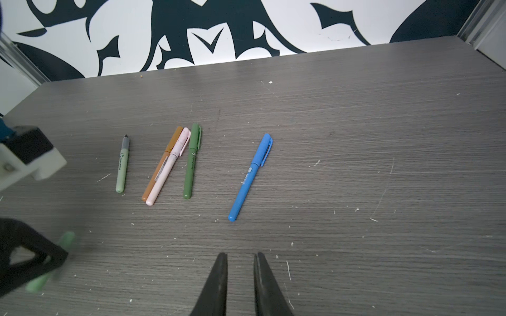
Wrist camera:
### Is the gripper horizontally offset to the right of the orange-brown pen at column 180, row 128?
Yes

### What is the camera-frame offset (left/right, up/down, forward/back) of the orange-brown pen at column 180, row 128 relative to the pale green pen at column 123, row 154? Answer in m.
0.093 right; 0.044 up; 0.014 forward

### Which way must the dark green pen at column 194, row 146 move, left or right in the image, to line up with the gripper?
right

